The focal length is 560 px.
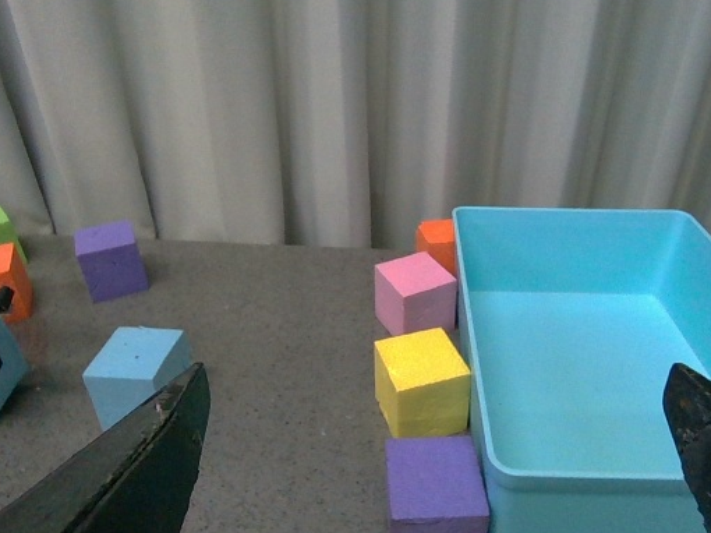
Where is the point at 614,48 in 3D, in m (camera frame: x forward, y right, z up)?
(0.599, 0.289, 0.244)

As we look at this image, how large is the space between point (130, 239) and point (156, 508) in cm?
57.3

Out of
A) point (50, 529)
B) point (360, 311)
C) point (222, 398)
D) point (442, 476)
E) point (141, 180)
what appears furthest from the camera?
point (141, 180)

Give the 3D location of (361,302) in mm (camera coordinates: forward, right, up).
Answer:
(607, 7, -38)

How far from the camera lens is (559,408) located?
461 mm

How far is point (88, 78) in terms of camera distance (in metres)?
0.621

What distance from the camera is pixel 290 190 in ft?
2.341

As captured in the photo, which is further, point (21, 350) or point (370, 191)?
point (370, 191)

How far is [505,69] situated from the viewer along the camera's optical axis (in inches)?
25.29

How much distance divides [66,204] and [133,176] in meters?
0.114

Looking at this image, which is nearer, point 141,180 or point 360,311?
point 360,311

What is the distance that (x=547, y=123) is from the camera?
0.621m

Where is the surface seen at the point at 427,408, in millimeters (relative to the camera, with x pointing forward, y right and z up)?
(420, 55, -107)

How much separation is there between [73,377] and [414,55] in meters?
0.481

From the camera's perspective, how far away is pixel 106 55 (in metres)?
0.619

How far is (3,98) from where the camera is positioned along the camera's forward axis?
66.9 cm

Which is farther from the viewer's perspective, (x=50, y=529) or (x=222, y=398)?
(x=222, y=398)

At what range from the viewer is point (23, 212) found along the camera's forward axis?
2.441 ft

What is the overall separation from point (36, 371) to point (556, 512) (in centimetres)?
46.4

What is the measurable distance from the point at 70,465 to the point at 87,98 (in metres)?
0.654

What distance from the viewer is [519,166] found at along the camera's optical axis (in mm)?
678

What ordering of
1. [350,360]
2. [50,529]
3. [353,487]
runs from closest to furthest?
[50,529] → [353,487] → [350,360]

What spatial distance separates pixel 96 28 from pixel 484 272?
1.627 ft
